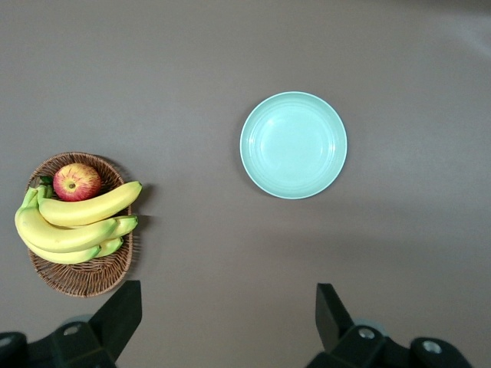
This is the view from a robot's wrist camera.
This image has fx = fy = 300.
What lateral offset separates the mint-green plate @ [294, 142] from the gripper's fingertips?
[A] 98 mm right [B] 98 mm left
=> A
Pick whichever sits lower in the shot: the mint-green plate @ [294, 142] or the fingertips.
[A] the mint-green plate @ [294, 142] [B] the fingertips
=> B
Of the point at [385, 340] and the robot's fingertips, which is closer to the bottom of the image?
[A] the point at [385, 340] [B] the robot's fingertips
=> A
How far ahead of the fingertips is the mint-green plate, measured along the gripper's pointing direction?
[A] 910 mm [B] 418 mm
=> B
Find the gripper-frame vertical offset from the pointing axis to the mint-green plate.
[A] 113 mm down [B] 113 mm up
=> B
